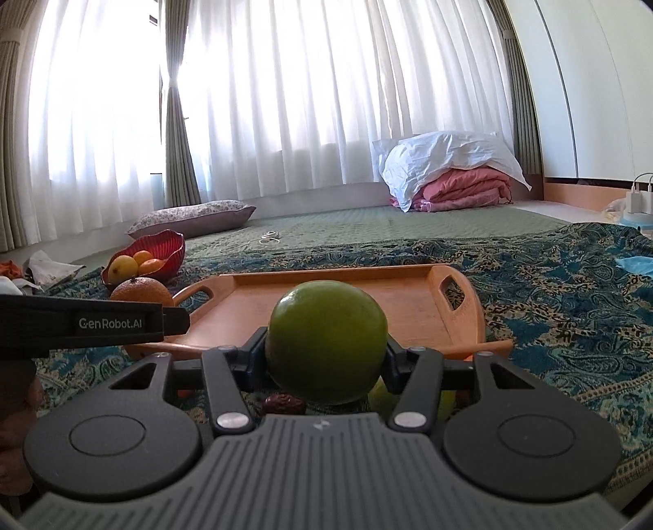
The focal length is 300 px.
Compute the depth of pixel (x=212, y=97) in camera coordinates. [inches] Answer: 68.0 in
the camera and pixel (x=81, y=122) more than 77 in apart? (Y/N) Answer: N
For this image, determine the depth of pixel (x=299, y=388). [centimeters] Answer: 10.5 cm
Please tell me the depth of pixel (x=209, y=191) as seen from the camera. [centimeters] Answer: 192.0 cm
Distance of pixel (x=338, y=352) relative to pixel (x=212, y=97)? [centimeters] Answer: 211.1 cm
